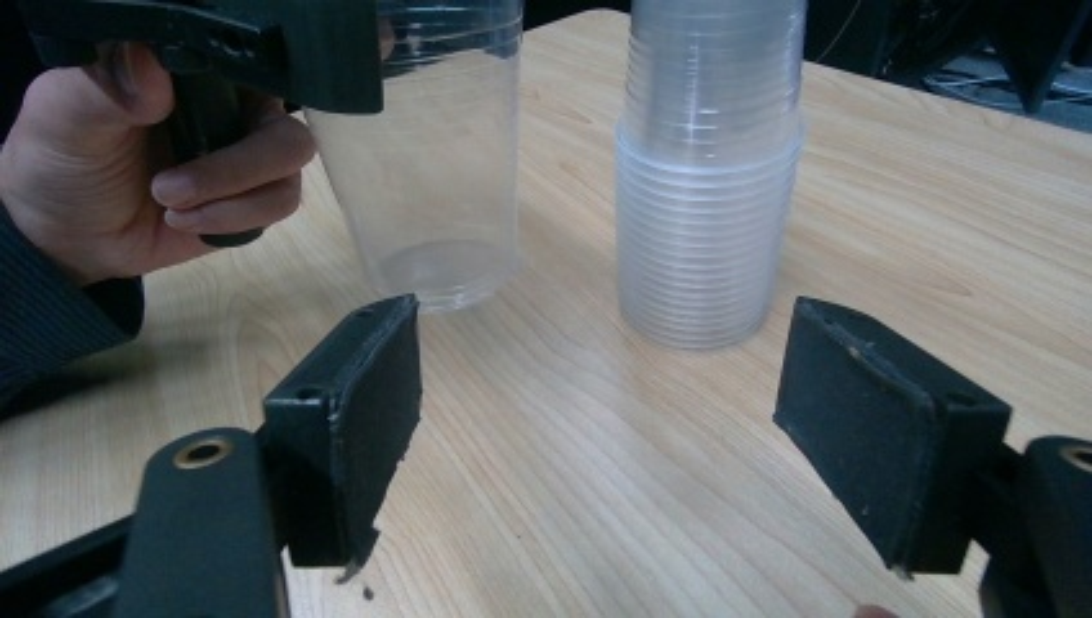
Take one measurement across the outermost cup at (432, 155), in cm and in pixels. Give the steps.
Actual size ≈ 5.6 cm
Endpoints: (320, 154), (515, 156)
Size in the image = √((515 − 320)² + (156 − 154)²) = 195 px
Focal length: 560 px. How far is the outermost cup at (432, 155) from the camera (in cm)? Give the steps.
Distance from the camera = focal length × actual size / size in the image = 560 × 5.6 / 195 = 16.1 cm
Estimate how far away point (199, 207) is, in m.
0.204
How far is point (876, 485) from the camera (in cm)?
7.6
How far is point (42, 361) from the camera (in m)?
0.243
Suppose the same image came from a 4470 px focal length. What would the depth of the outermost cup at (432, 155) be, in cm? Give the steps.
Distance from the camera = focal length × actual size / size in the image = 4470 × 5.6 / 195 = 128.4 cm
